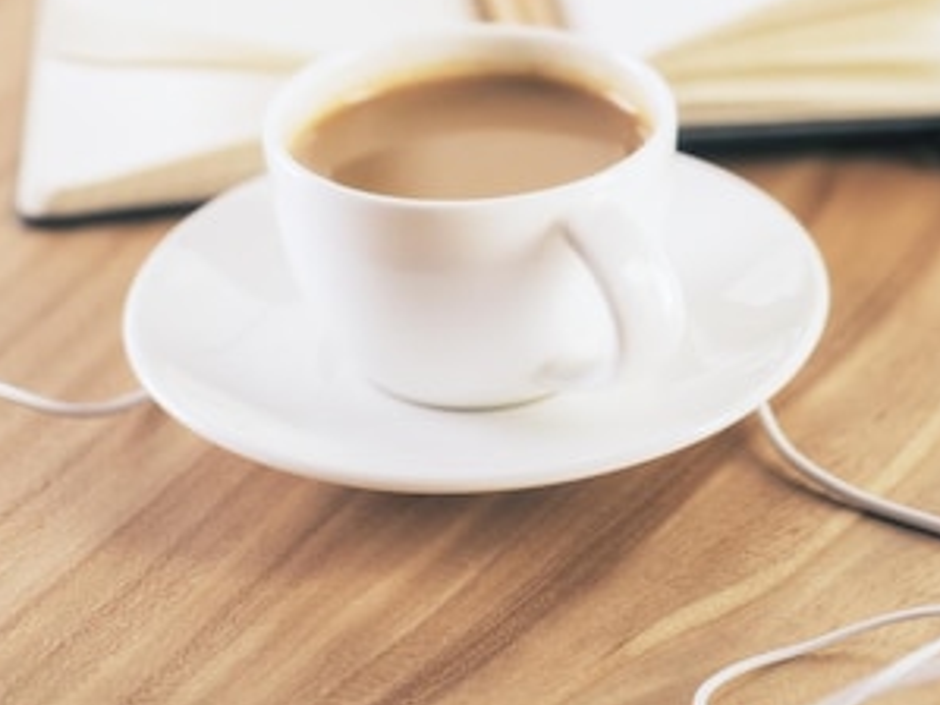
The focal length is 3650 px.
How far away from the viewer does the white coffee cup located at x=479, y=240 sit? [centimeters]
That's 69.1 cm.
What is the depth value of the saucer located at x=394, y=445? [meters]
Maybe 0.694 m.
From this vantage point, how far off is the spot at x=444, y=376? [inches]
Estimated at 27.7 in.
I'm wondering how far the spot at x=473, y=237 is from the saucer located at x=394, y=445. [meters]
I get 0.043 m.
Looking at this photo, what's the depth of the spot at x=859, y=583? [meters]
0.696 m.
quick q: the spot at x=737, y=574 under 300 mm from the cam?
no
